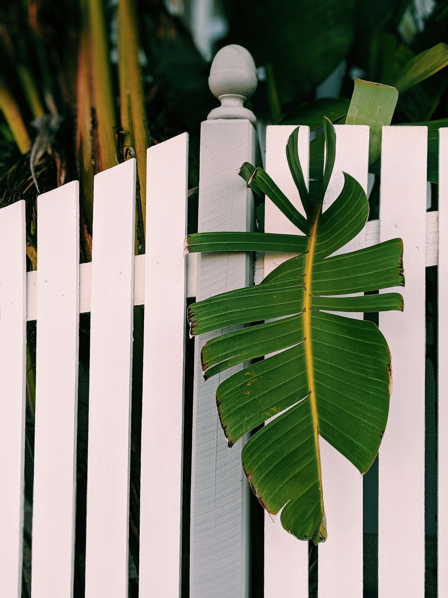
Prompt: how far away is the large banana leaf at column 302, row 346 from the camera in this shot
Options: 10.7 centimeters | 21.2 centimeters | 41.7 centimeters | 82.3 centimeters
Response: 82.3 centimeters

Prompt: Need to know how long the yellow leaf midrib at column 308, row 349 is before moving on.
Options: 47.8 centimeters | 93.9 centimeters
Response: 47.8 centimeters

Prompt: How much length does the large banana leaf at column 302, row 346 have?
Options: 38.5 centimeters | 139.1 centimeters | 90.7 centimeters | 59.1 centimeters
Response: 59.1 centimeters

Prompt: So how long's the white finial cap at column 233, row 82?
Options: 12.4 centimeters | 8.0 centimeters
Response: 12.4 centimeters

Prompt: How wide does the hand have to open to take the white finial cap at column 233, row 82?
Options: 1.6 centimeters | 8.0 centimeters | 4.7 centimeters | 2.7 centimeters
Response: 8.0 centimeters

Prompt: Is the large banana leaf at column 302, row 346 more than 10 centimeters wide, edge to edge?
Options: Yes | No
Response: Yes

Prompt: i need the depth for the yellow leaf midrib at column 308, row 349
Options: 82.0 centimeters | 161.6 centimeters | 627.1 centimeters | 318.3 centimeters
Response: 82.0 centimeters

